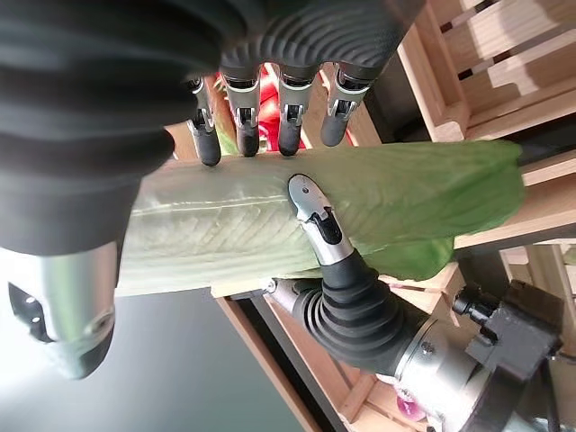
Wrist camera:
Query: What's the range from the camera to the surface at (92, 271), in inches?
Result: 2.9 in.
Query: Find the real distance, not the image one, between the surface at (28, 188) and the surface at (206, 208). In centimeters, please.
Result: 10.4 cm.
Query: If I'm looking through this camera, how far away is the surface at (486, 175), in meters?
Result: 0.229 m.
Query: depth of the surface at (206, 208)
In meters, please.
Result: 0.155 m.
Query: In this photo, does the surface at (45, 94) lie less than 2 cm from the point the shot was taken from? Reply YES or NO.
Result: NO.
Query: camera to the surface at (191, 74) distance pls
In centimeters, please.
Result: 5.8 cm.
